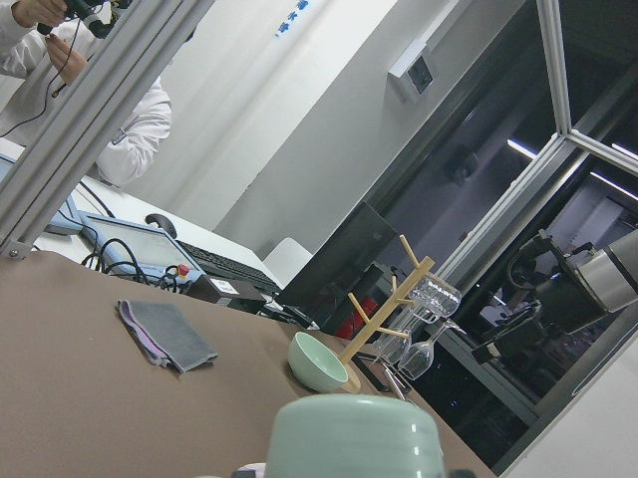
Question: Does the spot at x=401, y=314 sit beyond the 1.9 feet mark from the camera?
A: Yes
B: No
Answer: A

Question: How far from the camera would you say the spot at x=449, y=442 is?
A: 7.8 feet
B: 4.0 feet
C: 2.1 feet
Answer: B

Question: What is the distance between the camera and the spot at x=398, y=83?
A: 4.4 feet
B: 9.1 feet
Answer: B

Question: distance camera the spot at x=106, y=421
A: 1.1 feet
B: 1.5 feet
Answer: B

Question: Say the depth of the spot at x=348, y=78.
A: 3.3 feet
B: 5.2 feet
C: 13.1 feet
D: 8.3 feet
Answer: D

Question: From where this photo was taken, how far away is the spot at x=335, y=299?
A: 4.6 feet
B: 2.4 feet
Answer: A

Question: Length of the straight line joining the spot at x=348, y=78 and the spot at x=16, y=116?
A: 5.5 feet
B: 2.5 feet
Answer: A

